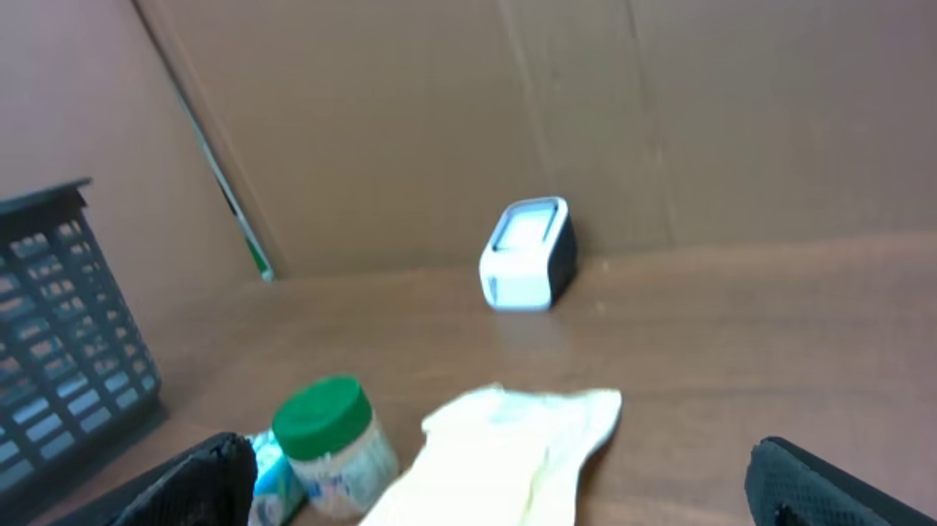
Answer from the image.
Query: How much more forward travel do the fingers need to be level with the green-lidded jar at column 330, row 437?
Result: Roughly 19.2 cm.
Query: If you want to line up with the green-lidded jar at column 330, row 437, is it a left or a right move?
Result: Left.
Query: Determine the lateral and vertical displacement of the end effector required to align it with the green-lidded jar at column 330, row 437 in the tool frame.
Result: Left by 11.7 cm; down by 17.1 cm.
